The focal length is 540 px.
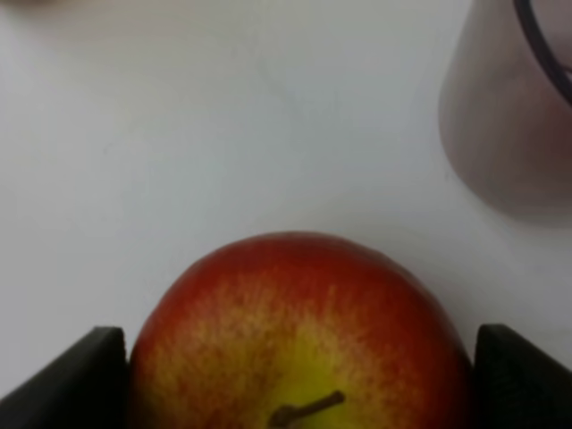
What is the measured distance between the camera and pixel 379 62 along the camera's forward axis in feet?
0.61

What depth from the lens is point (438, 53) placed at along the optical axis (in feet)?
0.60

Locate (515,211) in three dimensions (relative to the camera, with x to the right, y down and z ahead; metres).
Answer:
(0.070, -0.002, 0.167)

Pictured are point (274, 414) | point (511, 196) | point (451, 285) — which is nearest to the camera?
point (274, 414)

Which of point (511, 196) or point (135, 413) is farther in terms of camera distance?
point (511, 196)

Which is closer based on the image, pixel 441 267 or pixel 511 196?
pixel 511 196

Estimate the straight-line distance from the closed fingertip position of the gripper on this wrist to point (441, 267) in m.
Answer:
0.07

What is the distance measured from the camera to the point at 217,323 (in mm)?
100

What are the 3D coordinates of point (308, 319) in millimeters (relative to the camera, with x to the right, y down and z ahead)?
(4, 19, 100)

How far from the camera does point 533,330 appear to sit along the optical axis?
17.2 centimetres

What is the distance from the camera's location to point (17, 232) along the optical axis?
189mm

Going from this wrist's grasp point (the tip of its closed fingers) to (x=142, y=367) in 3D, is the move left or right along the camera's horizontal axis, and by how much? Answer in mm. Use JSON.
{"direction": "left", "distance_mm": 33}

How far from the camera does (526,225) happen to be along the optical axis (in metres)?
0.18

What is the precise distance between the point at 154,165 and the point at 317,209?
0.193 feet

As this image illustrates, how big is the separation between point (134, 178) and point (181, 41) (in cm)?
5.1

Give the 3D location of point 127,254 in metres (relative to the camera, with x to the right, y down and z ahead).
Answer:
(-0.055, 0.012, 0.186)

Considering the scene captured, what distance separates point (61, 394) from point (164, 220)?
0.10m

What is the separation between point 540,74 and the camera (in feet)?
0.29

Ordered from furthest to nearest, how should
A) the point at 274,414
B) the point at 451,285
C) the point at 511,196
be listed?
1. the point at 451,285
2. the point at 511,196
3. the point at 274,414

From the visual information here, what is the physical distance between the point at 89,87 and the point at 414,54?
0.11m

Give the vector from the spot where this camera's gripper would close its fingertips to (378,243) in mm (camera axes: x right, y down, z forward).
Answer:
(26, -23, 60)

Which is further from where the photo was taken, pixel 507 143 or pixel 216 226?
pixel 216 226

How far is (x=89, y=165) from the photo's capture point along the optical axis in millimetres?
189

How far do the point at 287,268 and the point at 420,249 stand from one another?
85mm

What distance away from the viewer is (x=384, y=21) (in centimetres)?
18.6

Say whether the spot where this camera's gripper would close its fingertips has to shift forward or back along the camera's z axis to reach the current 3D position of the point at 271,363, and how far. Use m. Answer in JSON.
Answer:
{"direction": "back", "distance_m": 0.021}

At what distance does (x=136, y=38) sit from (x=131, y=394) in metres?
0.13
